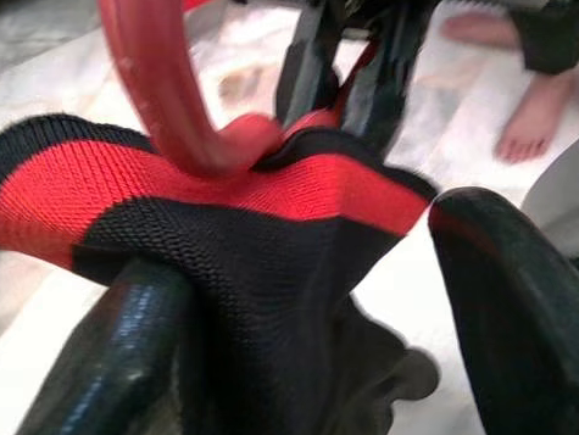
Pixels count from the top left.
[request] In this picture, how far from the camera is the spot at [307, 22]? [meters] No need to be exact. Return JSON.
[reply] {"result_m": 0.18}
[request] In this picture, how far from the camera is the spot at [238, 233]? [meters] No need to be exact. Return JSON.
[reply] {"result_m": 0.08}
[request] In this picture, how far from the camera is the spot at [21, 313]? [meters] No need to be exact. Return JSON.
[reply] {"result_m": 1.02}
[request] In this picture, how far from the camera is the spot at [560, 208]? [meters] No need to be exact. Return JSON.
[reply] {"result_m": 0.40}
[request] In this picture, how far from the camera is the spot at [500, 98]? [meters] No need to be exact. Return JSON.
[reply] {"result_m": 0.94}
